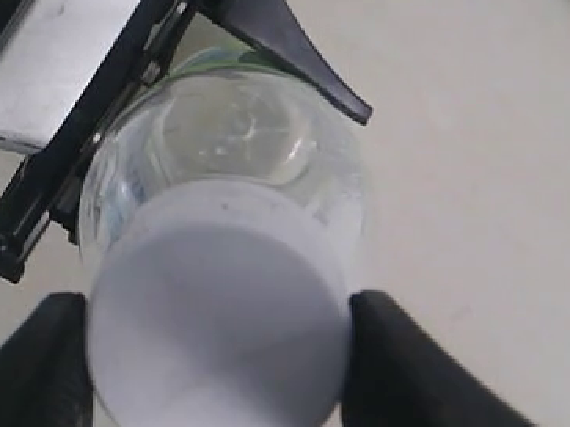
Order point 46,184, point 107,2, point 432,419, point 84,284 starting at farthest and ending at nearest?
point 84,284
point 46,184
point 107,2
point 432,419

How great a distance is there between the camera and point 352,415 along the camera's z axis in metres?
0.091

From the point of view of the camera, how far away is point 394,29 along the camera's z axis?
34.8 centimetres

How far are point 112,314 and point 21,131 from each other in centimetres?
9.4

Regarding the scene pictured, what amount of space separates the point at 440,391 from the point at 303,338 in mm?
24

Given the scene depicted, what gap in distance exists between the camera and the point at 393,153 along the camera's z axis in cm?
35.5

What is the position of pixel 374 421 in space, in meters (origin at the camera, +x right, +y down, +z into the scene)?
(0.009, 0.021, 0.085)

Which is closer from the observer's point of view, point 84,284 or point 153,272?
point 153,272

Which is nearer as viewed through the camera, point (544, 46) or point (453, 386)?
point (453, 386)

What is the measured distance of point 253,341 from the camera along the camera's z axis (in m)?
0.107

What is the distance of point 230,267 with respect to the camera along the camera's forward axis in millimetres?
105

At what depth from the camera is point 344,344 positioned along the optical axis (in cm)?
10.6

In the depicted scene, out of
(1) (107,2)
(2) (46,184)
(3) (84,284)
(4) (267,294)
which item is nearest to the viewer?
(4) (267,294)

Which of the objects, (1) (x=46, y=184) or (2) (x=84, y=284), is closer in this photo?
(1) (x=46, y=184)

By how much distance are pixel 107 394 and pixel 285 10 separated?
0.596 ft

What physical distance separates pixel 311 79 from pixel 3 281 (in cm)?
17.4

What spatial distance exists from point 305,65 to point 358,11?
9.7cm

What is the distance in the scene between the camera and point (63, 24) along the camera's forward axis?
0.174m

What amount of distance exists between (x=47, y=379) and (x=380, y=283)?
28.1 cm

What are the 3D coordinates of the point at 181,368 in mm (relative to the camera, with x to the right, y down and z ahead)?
(-14, 21, 106)

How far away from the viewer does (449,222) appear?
362 mm

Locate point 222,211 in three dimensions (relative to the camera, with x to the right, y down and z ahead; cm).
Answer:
(-0.9, 0.0, 10.6)

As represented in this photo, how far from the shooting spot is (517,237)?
36.6 centimetres
